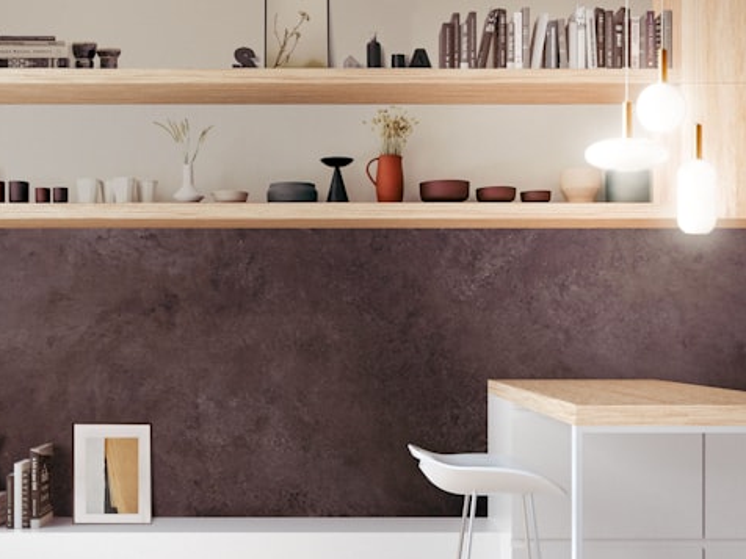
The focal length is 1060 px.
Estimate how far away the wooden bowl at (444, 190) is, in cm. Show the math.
Edge pixels: (419, 190), (470, 190)
Actual size ≈ 18.8 cm
Apparent size = 470 - 419 = 51 px
Depth = focal length · actual size / apparent size = 1060 · 18.8 / 51 = 390.7 cm
